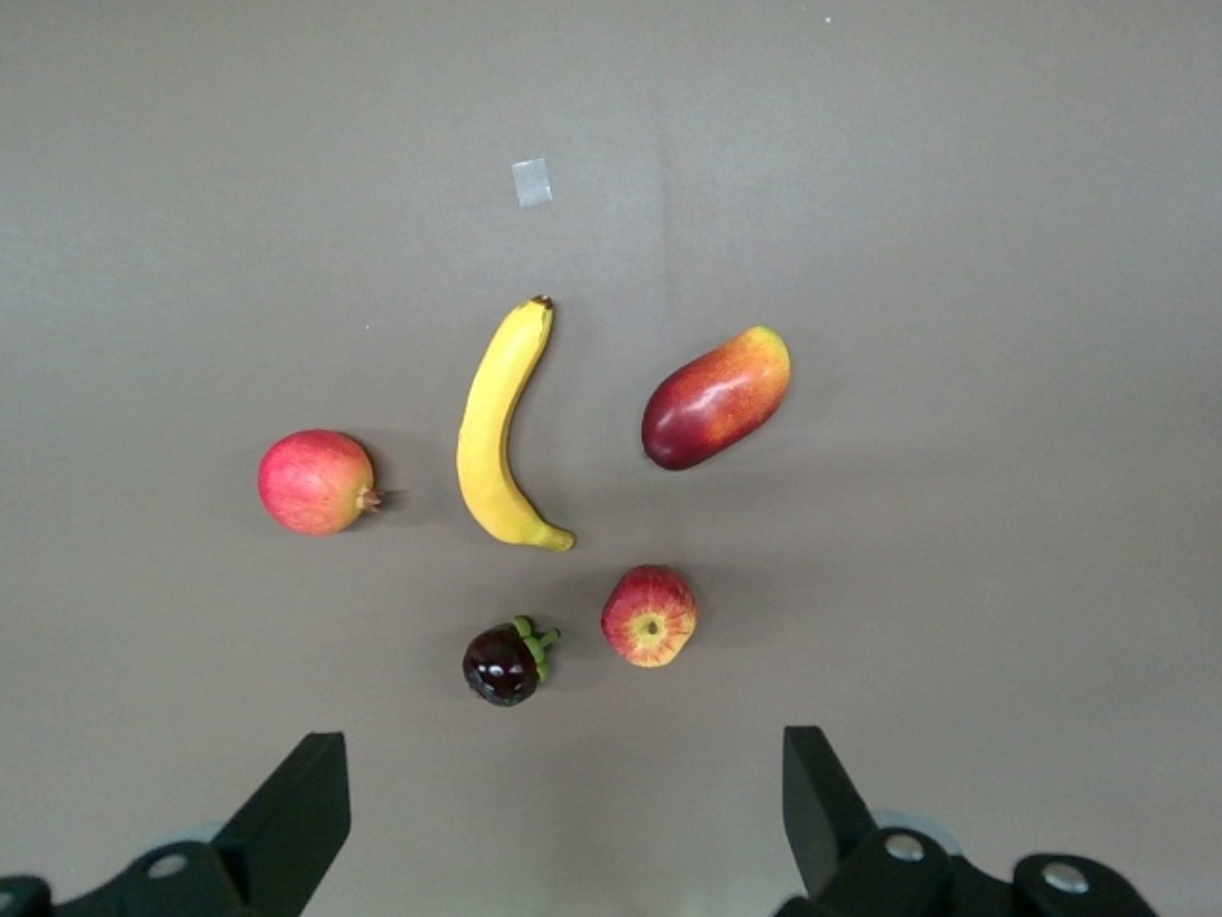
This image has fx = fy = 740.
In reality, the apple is 6.3 centimetres wide.
